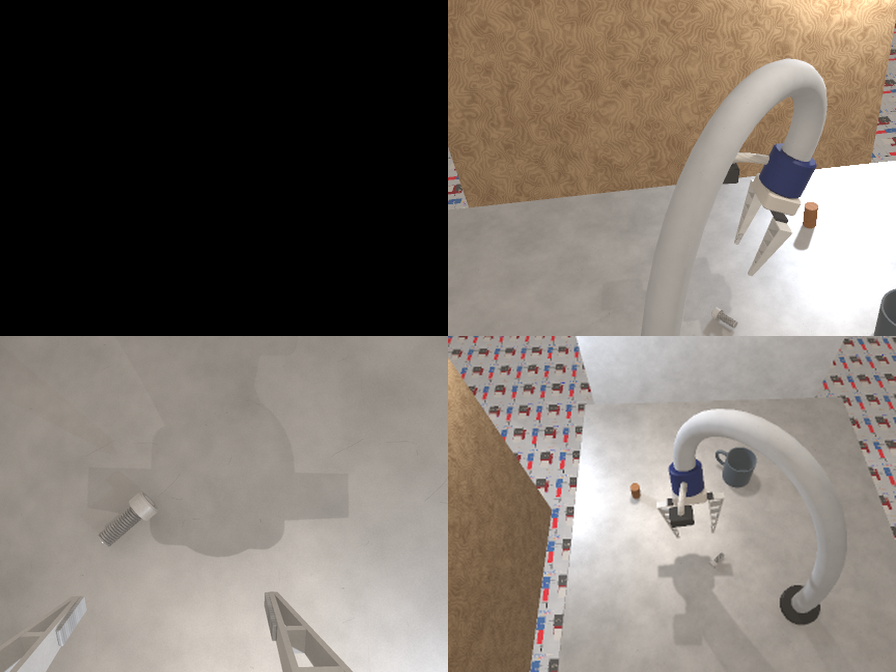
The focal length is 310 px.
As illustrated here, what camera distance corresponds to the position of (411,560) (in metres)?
0.20

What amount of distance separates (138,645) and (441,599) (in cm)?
19.9

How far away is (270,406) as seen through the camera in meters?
0.23

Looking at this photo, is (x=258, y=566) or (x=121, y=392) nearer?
(x=258, y=566)

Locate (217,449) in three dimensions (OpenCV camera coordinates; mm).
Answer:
(-5, -40, 227)

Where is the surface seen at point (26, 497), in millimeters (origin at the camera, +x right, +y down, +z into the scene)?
(-151, -5, 239)

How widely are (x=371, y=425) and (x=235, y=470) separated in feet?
0.33

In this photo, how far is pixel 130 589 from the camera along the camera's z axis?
21.9cm

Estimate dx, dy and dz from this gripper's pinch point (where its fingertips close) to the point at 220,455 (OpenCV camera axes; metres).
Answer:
(0.018, -0.077, 0.090)

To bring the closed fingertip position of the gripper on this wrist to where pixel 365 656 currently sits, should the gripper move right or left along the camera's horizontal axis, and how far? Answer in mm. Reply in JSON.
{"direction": "right", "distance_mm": 110}

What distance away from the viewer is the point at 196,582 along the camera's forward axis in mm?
215

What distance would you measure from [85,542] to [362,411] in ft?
0.72

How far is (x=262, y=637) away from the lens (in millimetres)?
205

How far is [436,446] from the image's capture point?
0.21 m

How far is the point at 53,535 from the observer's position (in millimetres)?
232

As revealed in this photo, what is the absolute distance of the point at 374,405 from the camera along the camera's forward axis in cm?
21.8

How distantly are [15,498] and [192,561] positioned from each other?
0.482 feet

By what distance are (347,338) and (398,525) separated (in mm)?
139

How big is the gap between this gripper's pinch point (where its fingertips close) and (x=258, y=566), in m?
0.09

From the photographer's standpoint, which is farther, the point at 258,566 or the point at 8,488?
the point at 8,488

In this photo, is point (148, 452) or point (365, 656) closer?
point (365, 656)

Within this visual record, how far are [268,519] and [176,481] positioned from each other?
2.85 inches

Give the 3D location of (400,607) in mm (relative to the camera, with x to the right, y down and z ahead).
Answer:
(111, 66, 197)

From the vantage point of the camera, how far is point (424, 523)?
203 millimetres
